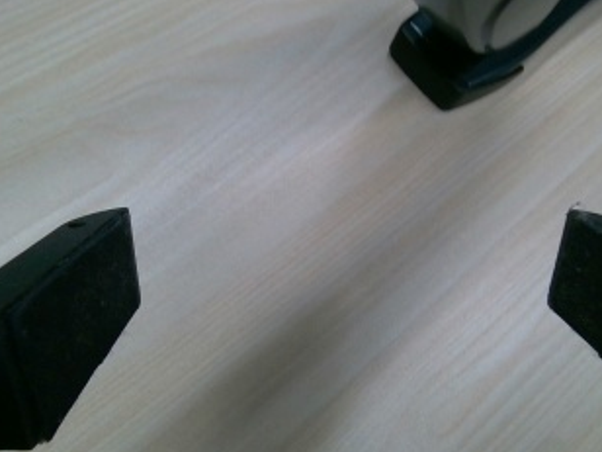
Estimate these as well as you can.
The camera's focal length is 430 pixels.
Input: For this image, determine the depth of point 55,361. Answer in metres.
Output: approx. 0.067 m
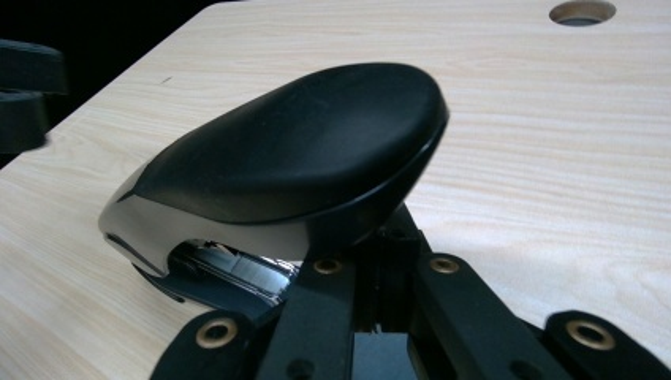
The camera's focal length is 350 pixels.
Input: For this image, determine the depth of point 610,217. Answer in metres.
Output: approx. 0.185 m
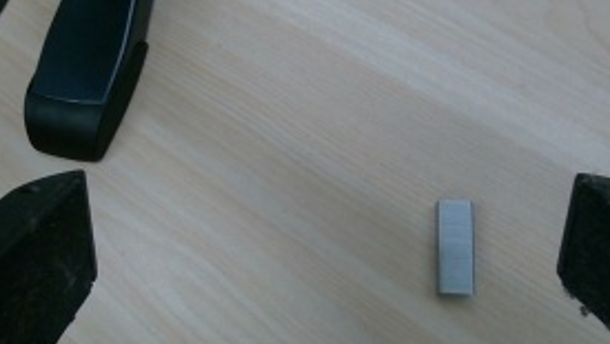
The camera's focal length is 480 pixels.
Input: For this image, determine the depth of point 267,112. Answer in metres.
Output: approx. 0.216 m
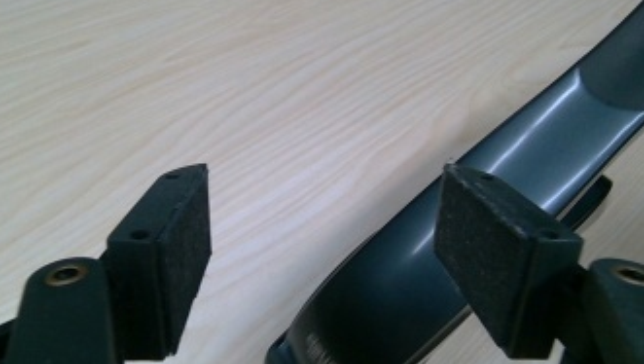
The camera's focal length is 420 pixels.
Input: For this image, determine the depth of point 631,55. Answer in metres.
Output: approx. 0.175 m
